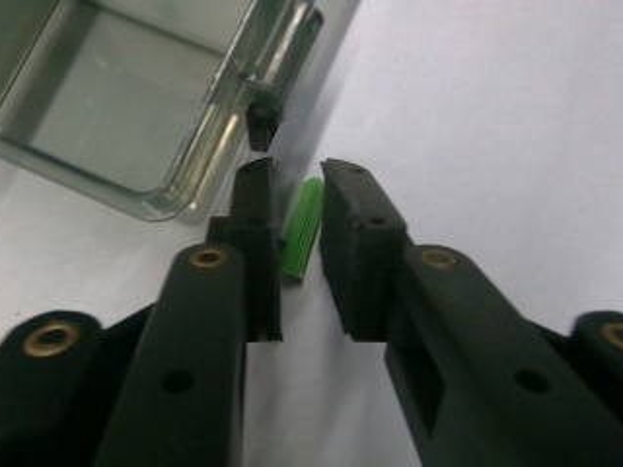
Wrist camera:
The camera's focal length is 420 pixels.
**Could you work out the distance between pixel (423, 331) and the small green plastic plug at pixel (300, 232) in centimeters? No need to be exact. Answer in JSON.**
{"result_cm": 4}

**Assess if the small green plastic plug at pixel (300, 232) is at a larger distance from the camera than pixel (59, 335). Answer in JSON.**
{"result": true}

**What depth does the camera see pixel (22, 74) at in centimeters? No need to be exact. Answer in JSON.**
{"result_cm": 11}

